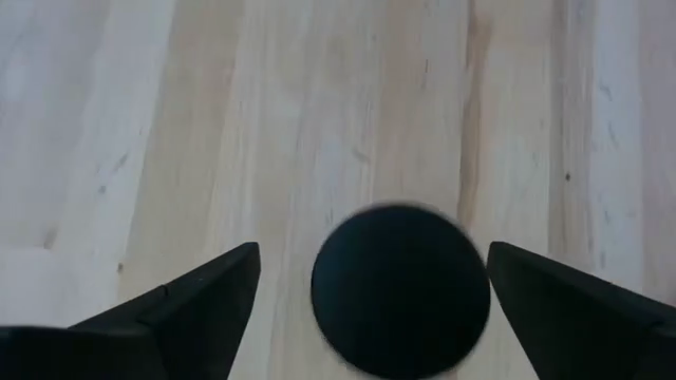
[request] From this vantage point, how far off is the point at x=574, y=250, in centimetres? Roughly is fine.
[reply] About 17 centimetres.
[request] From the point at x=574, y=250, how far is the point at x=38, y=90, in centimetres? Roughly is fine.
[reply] About 34 centimetres.
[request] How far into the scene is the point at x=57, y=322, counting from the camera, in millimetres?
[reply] About 194 millimetres.
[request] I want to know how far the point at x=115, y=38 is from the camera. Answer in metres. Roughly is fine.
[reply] About 0.22 metres.
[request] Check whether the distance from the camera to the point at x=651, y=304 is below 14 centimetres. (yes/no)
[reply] Yes.
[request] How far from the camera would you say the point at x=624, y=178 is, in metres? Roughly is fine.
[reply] About 0.18 metres.
